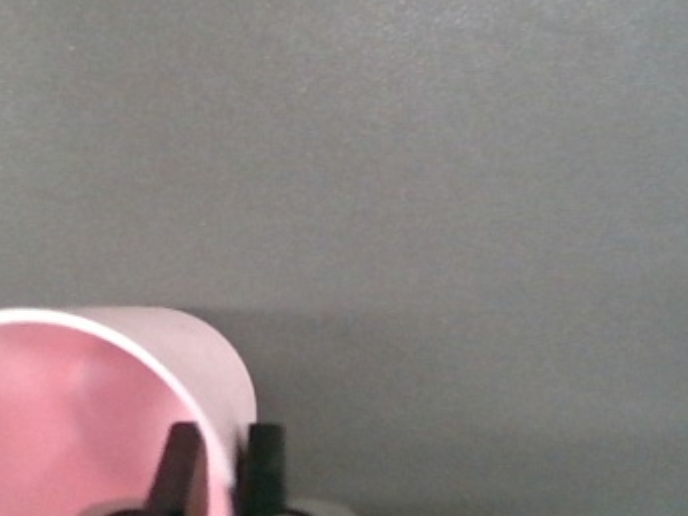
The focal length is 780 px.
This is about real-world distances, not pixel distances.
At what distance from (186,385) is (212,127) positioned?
0.332 feet

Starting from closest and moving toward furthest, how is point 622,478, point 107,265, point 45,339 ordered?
point 45,339 < point 107,265 < point 622,478

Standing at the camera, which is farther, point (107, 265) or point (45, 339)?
point (107, 265)

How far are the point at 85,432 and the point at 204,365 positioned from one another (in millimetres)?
58

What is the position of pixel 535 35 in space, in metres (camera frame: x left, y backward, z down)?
(-0.055, -0.228, -0.065)

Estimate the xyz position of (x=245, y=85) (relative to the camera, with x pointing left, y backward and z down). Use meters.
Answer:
(0.029, -0.220, -0.050)

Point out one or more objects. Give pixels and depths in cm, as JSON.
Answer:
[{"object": "cup", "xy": [13, 446], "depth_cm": 18.5}]

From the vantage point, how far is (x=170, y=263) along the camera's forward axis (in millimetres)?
221

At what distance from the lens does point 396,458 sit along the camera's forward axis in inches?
9.11

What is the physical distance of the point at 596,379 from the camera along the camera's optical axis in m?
0.236

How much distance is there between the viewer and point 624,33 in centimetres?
23.1

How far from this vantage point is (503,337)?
9.16 inches

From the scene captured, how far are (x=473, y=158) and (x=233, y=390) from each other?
0.318 feet

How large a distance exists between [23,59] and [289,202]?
8.7 cm

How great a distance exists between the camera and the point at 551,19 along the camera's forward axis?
0.229 meters

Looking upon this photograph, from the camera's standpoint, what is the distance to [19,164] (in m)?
0.214

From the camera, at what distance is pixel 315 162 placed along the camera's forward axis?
0.734 ft

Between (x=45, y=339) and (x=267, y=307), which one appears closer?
(x=45, y=339)
